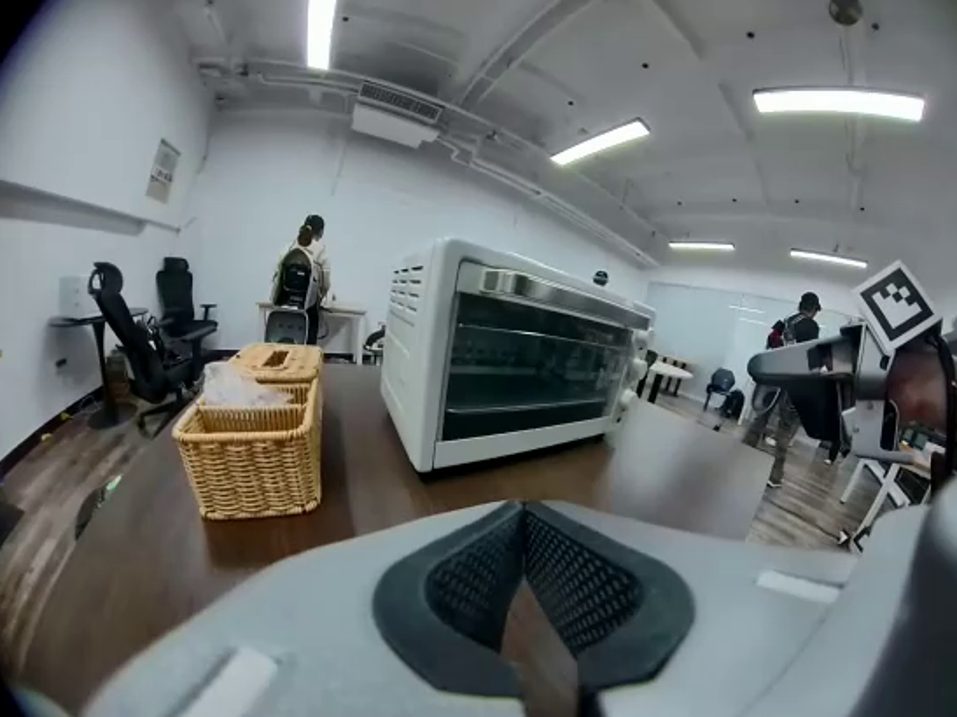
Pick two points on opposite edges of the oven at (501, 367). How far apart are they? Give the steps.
Physical size ≈ 25.1 cm
Endpoints: (474, 462), (533, 260)
Apparent size = √((533 − 474)² + (462 − 260)²) = 210 px
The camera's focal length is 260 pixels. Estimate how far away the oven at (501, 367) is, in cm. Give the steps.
Depth = focal length × physical size / apparent size = 260 × 25.1 / 210 = 31.1 cm
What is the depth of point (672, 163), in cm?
306.9
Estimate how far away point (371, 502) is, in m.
0.24
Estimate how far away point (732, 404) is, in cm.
409.0
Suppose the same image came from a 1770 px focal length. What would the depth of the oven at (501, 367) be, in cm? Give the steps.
Depth = focal length × physical size / apparent size = 1770 × 25.1 / 210 = 211.6 cm
